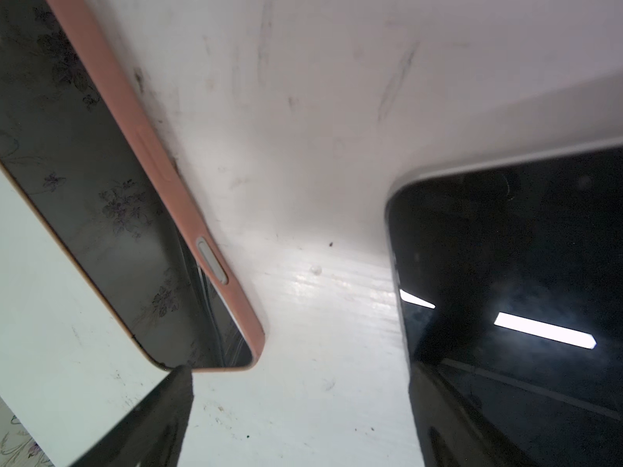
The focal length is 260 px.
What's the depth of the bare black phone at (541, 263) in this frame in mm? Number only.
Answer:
69
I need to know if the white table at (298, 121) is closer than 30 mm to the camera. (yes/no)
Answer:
No.
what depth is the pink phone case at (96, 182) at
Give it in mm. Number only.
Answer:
94
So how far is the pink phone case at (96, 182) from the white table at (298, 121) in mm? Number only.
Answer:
79
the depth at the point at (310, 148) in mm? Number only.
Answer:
80
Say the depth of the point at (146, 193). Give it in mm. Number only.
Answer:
90
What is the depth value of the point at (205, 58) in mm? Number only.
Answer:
76
